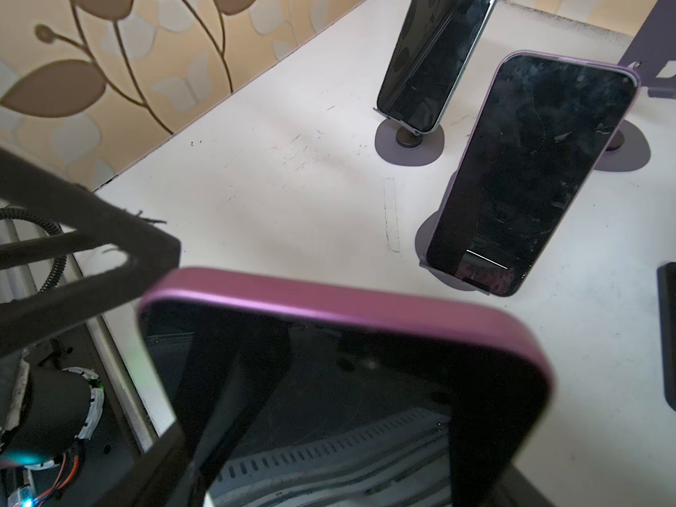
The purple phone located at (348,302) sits 4.7 centimeters from the camera.
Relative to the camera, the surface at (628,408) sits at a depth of 22.3 centimeters.
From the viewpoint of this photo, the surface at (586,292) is 26.1 centimeters away.
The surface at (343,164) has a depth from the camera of 35.2 centimeters.
